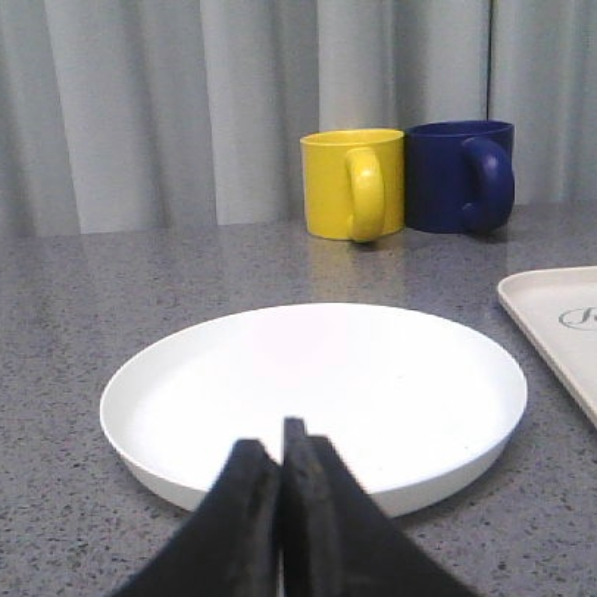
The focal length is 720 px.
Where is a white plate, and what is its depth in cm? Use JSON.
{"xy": [313, 375], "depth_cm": 37.0}
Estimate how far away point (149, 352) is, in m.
0.368
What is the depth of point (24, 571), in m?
0.247
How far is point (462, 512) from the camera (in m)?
0.258
